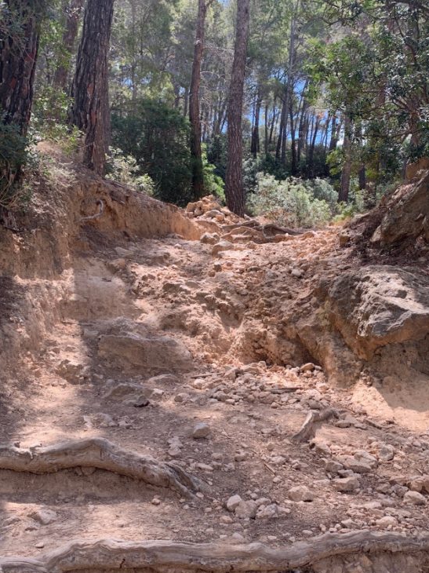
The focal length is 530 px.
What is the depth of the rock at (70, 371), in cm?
468.8
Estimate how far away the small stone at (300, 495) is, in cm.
318.8
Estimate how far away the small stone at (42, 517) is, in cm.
289.6
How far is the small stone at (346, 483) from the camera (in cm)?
330.3
